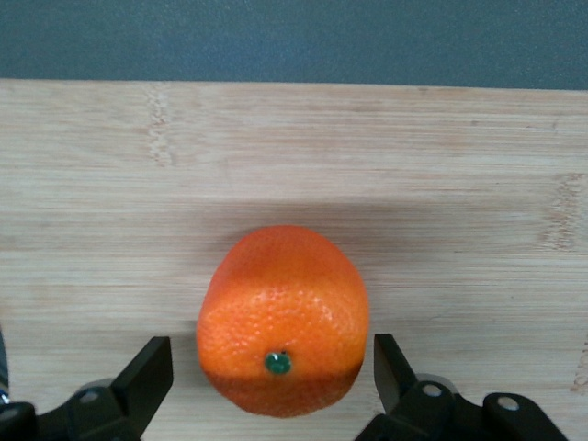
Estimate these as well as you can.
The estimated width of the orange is six centimetres.
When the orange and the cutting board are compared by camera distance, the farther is the cutting board.
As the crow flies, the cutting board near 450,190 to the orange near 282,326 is ten centimetres.
